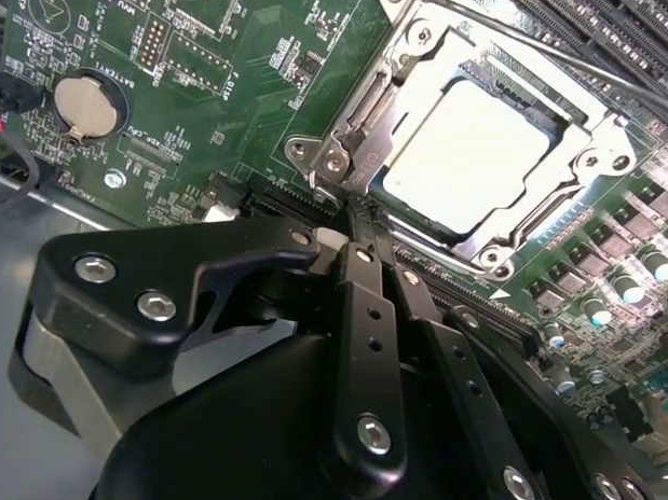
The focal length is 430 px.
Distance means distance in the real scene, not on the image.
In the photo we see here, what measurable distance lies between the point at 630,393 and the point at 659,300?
0.183ft

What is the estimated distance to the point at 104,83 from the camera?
13.3 centimetres

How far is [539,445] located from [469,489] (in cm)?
3.6

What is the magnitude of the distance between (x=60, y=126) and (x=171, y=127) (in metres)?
0.04

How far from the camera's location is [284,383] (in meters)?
0.07

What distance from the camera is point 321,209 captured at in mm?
161

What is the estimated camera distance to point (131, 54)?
0.13 metres

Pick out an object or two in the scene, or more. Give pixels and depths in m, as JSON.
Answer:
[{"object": "cpu cover", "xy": [590, 155], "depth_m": 0.137}]

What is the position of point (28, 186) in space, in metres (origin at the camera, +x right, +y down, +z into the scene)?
(-0.101, -0.021, 0.139)

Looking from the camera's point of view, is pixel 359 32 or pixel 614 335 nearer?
pixel 359 32

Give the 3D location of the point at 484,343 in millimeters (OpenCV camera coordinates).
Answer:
(39, 24, 110)

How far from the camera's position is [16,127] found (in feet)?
0.48

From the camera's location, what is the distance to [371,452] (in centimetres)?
6.0

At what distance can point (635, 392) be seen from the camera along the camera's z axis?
20.6 cm

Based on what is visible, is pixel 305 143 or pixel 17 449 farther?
pixel 17 449

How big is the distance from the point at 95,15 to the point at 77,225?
72 millimetres

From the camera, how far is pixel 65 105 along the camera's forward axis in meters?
0.14

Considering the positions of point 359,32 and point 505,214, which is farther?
point 505,214
